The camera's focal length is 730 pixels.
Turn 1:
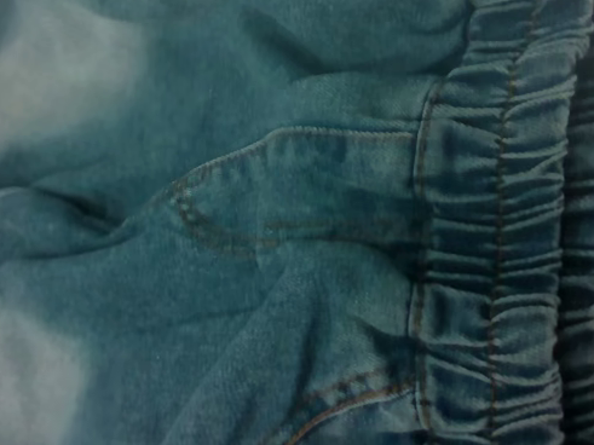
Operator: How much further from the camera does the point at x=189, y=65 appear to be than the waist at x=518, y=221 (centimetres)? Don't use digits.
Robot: Twelve centimetres
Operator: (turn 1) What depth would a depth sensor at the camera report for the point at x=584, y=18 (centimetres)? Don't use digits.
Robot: Twenty-one centimetres
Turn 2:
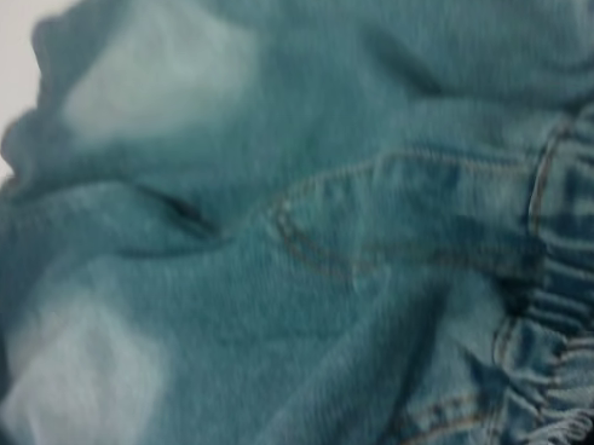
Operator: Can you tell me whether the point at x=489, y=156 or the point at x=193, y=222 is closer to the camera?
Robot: The point at x=489, y=156
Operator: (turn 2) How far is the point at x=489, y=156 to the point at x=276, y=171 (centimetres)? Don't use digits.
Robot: Twelve centimetres
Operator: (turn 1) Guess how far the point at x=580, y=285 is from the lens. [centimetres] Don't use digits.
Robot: Twenty-one centimetres
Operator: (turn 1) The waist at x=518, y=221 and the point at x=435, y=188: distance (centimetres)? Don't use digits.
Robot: Three centimetres
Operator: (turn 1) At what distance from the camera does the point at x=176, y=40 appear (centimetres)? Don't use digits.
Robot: Thirty-four centimetres
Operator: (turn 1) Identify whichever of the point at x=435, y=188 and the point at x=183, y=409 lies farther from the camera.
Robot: The point at x=183, y=409
